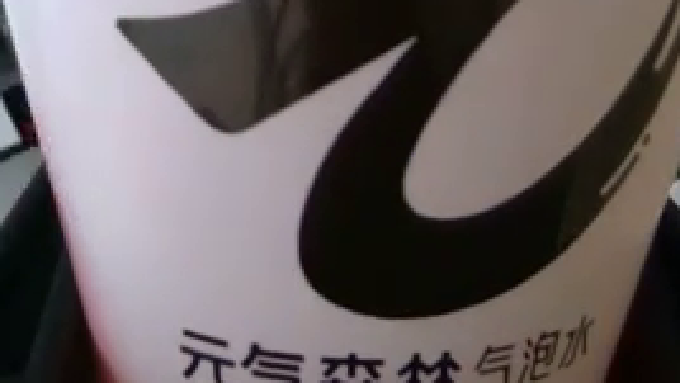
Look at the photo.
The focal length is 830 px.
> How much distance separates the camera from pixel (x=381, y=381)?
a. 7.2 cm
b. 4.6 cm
a
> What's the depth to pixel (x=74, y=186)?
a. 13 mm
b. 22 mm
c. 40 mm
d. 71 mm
d
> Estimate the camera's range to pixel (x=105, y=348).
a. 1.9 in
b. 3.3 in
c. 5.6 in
b
